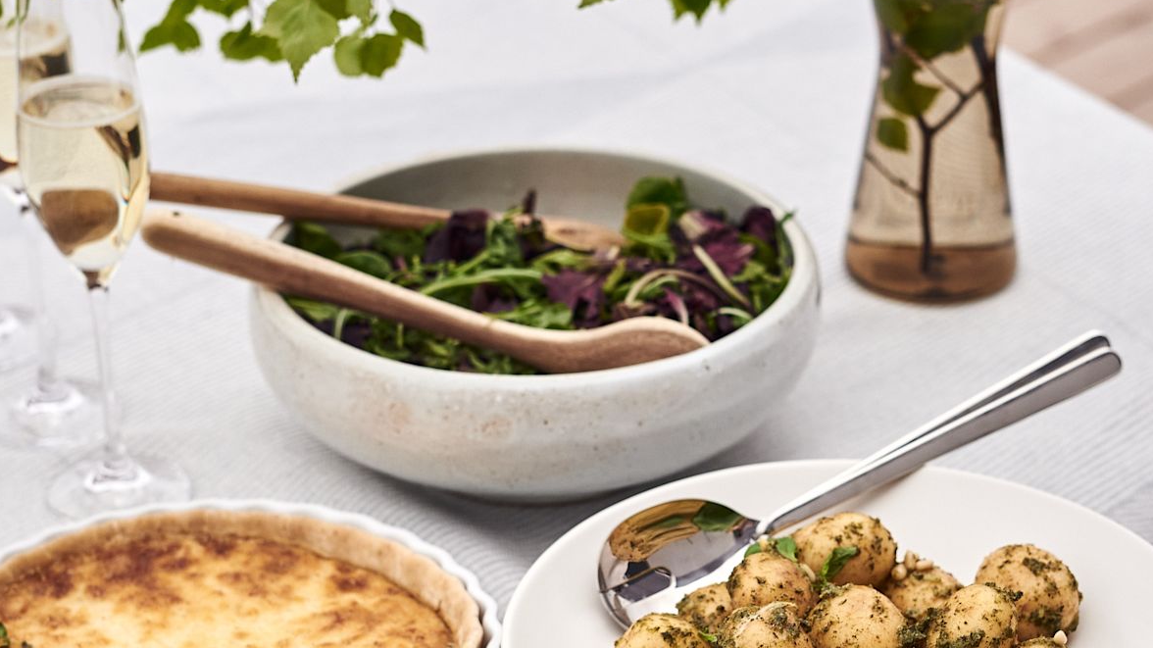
**i need the depth for the ceramic white bowl at (539, 409)
Report lengths in feet. Reply in plain English.**
The ceramic white bowl at (539, 409) is at a depth of 4.7 ft.

**So how far away from us is the white serving plate at (937, 524) in this picture (feet)? Reply in plain English.**
In this image, the depth of the white serving plate at (937, 524) is roughly 4.6 ft.

**Let me know the depth of the champagne flute at (89, 204). Report lengths in feet. Reply in plain English.**
Along the camera's viewing axis, the champagne flute at (89, 204) is 4.6 ft out.

**Tell me the distance between the camera and the stainless steel serving spoon at (726, 532). Report lengths in feet. Reply in plain English.**
The stainless steel serving spoon at (726, 532) is at a depth of 4.6 ft.

**Which is nearest the camera out of the surface at (318, 643) and the surface at (919, 276)? Reply in plain English.**
Depth-wise, of the surface at (318, 643) and the surface at (919, 276), the nearer is the surface at (318, 643).

**Need depth of the wooden salad server at (412, 302) from the camera. Report lengths in feet. Reply in plain English.**
The range from the camera to the wooden salad server at (412, 302) is 4.8 ft.

**Which is nearer in depth, the surface at (592, 458) or the surface at (650, 110)? Reply in plain English.**
The nearer to the camera, of the surface at (592, 458) and the surface at (650, 110), is the surface at (592, 458).

